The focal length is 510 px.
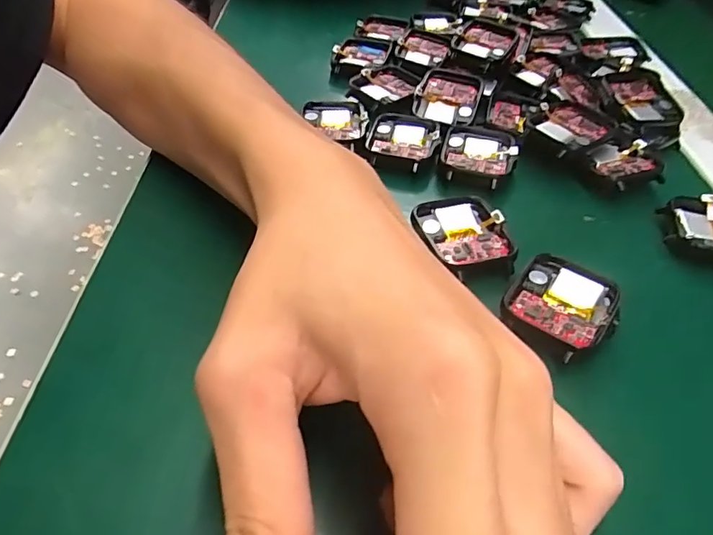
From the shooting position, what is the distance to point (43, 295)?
3.732ft

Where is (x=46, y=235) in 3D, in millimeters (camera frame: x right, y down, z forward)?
(-824, -85, 1312)

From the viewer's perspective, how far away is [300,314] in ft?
0.408

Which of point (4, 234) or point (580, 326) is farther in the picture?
point (4, 234)

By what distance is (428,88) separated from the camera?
0.994 feet

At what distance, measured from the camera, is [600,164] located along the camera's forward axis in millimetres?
271

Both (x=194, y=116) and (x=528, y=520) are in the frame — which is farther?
(x=194, y=116)

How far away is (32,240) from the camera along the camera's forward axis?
129.2cm

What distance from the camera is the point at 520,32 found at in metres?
0.351

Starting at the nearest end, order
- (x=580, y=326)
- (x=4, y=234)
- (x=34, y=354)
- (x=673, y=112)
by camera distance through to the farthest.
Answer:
(x=580, y=326) → (x=673, y=112) → (x=34, y=354) → (x=4, y=234)

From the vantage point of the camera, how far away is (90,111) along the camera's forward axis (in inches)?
63.34

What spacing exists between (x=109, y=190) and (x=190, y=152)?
54.59 inches

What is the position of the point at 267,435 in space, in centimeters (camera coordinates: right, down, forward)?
(-2.1, 3.8, 11.5)

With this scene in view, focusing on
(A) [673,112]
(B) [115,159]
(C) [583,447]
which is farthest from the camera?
(B) [115,159]

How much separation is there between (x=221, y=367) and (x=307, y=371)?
0.021m

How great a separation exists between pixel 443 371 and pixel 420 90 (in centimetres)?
24.1

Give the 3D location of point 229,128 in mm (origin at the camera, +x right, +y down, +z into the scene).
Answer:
(-49, -53, 192)

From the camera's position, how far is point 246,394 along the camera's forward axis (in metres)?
0.116

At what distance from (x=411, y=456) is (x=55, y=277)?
1.292 m

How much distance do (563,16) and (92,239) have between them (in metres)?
1.217

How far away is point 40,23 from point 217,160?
0.499 feet

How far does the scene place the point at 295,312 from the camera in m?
0.125
